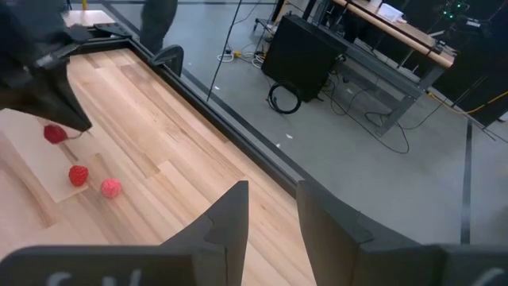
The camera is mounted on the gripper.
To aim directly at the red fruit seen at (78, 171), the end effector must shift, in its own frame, down.
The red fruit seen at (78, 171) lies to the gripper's left.
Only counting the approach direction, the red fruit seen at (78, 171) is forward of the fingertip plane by 0.213m.
